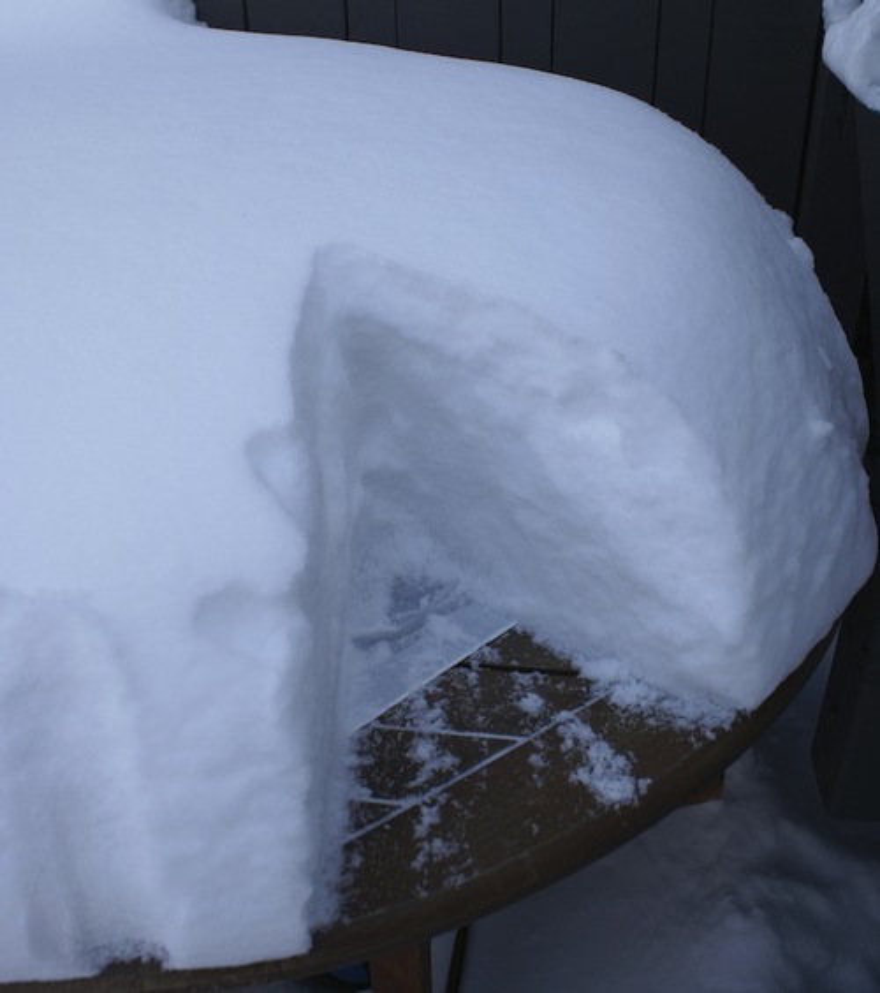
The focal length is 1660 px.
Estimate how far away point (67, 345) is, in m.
1.31
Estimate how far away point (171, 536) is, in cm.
125.7
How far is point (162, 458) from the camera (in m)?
1.27
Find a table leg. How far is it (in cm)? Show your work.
Pixel: (403, 970)
Edges: (370, 979), (430, 962)
Apparent size = √((430 - 370)² + (979 - 962)²) = 62 px
Actual size ≈ 6.0 cm
Depth = focal length · actual size / apparent size = 1660 · 6.0 / 62 = 160.6 cm
